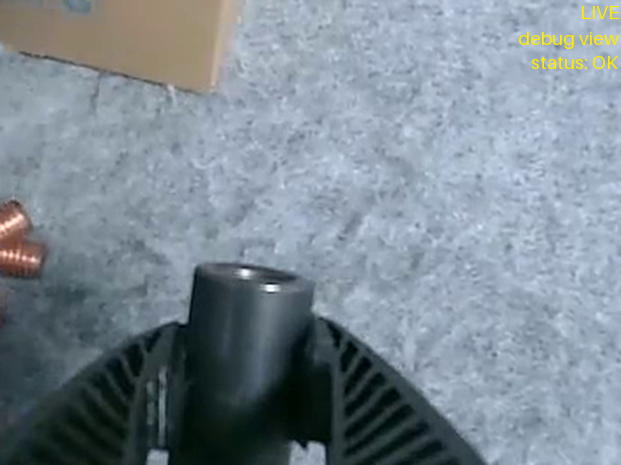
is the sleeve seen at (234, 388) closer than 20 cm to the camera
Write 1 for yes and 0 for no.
1

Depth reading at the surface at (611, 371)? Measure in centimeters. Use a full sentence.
Measured from the camera, the surface at (611, 371) is 20.6 cm away.

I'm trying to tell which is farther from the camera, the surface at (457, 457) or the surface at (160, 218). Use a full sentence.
Between the surface at (457, 457) and the surface at (160, 218), the object deeper in the scene is the surface at (160, 218).

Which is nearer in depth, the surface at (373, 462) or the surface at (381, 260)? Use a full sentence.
For the surface at (373, 462) versus the surface at (381, 260), closer to the camera is the surface at (373, 462).

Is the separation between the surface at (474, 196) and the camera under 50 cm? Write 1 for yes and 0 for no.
1

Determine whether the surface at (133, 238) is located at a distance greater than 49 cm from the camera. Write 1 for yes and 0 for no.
0

